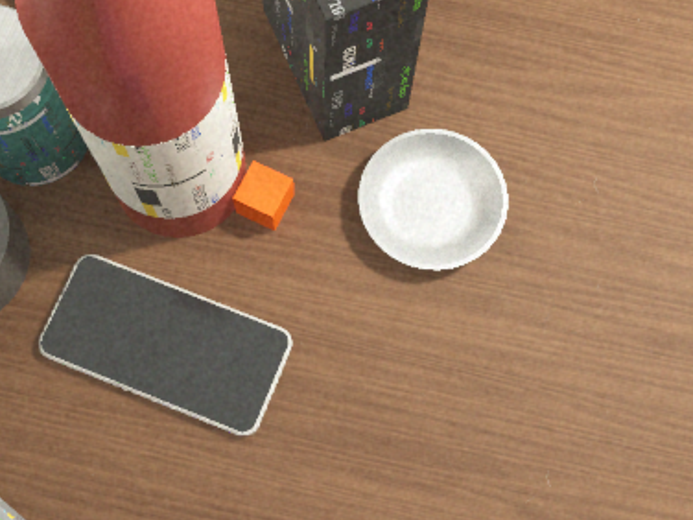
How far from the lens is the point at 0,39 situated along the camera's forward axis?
58.7 centimetres

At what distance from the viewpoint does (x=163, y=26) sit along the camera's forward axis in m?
0.449

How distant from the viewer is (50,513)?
629 mm

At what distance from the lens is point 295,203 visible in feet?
2.256
